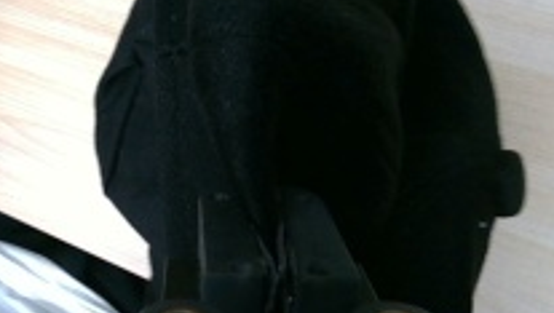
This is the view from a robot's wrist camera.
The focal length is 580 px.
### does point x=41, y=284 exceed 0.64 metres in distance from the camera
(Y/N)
N

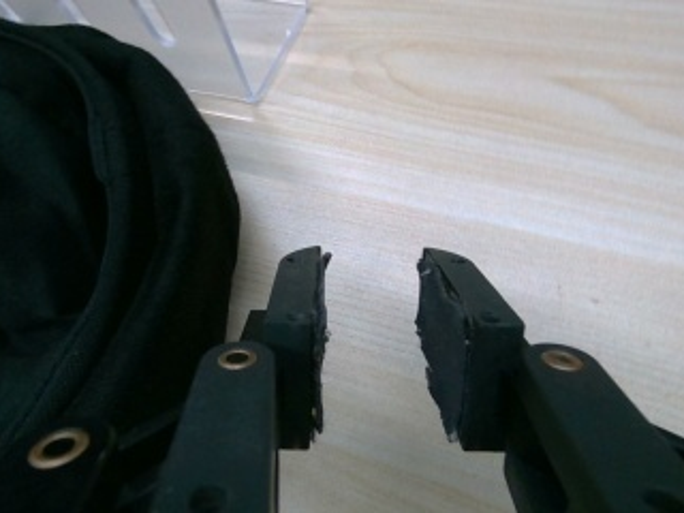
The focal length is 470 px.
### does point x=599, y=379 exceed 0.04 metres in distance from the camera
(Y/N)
Y

